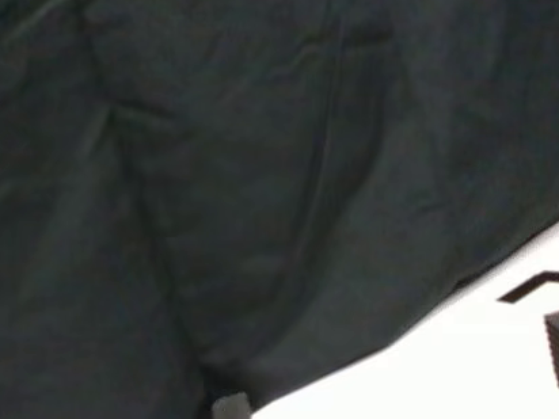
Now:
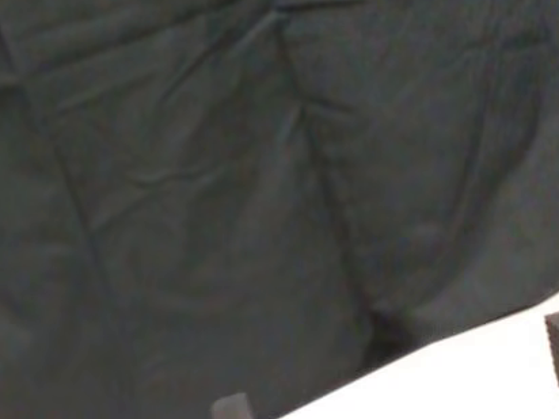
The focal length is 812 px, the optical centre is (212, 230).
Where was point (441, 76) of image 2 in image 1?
[277, 76]
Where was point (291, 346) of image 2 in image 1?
[104, 418]
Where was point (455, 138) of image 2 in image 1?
[295, 152]
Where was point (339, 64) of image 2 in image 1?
[156, 57]
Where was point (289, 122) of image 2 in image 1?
[95, 129]
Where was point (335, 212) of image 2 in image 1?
[156, 243]
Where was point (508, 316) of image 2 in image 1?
[359, 360]
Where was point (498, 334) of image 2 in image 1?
[351, 383]
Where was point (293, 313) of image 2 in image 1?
[107, 376]
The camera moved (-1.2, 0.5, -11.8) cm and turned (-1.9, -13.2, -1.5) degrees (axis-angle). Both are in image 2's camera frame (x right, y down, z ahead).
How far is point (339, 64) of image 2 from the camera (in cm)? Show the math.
In image 1: (156, 57)
Lens distortion: small
Corrected for the turn = (156, 57) rotated by (1.9, 13.2, 1.5) degrees = (350, 27)
Parallax in y = 27 - 64 = -37 px
Pixels from centre = 27 - 230 = -203 px
Depth = (focal length · move down - pixels from centre · move ahead) / parallax = (812 · 0.5 - (-203) · (-11.8)) / (-37) = (406 - 2395.4) / (-37) = -1989.4 / (-37) = 53.8 cm
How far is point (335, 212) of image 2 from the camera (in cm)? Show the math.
In image 1: (156, 243)
Lens distortion: small
Corrected for the turn = (156, 243) rotated by (1.9, 13.2, 1.5) degrees = (344, 217)
Parallax in x = 344 - 335 = 9 px, too small to triangulate
Depth ≈ 55.5 cm
